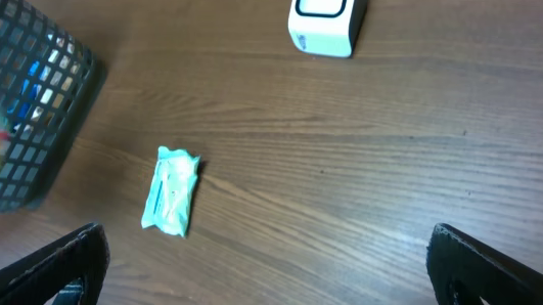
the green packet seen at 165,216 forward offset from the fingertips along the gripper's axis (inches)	12.3
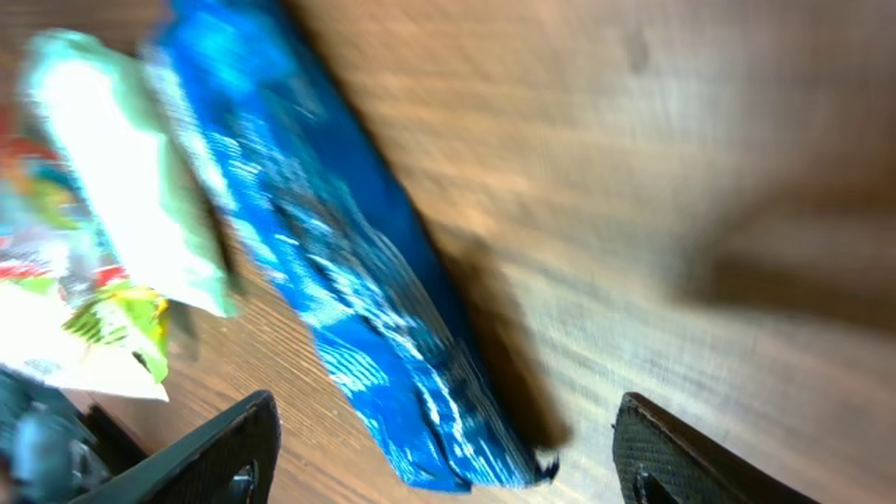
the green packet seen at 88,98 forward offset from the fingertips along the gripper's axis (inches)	4.0
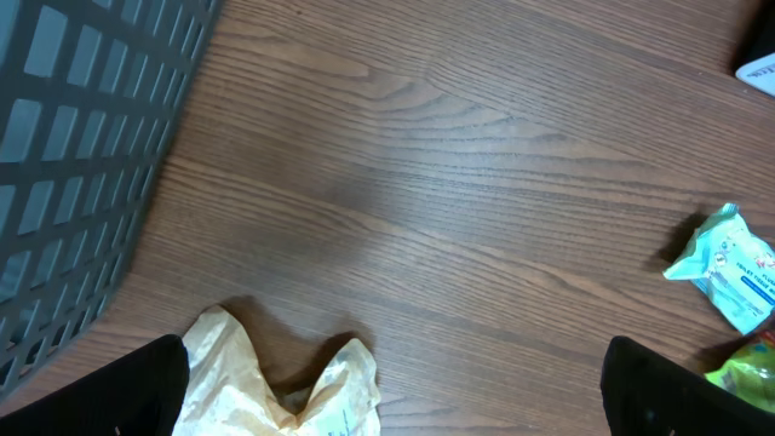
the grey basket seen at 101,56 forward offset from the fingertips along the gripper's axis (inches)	5.0
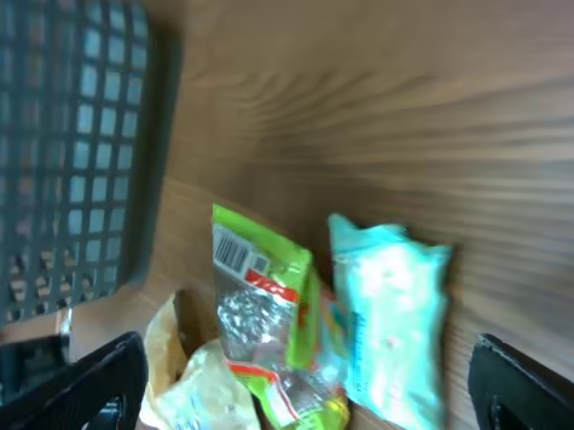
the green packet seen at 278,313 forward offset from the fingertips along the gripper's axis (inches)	4.6
